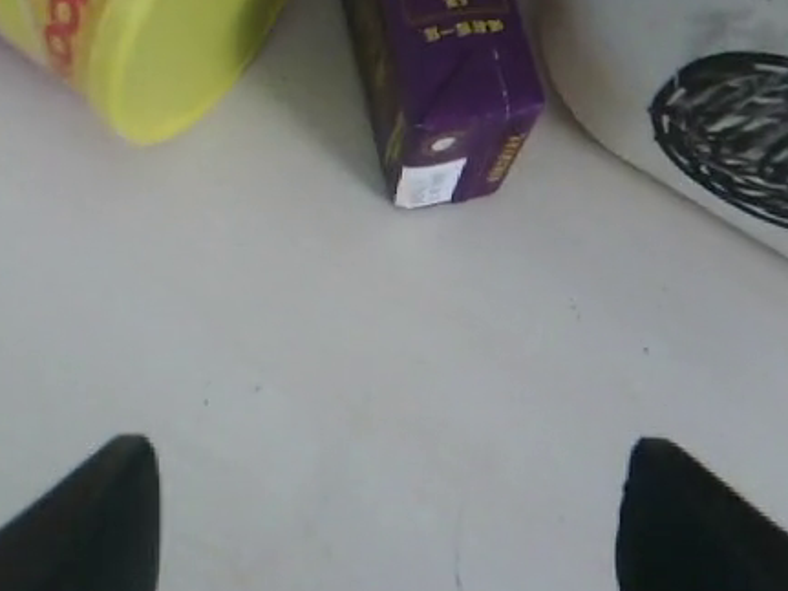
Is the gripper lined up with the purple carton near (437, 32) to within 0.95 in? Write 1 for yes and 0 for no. 0
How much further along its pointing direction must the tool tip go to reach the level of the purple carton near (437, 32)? 10.5 cm
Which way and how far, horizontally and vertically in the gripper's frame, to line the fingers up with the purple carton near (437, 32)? 0.9 cm to the right; 4.9 cm up
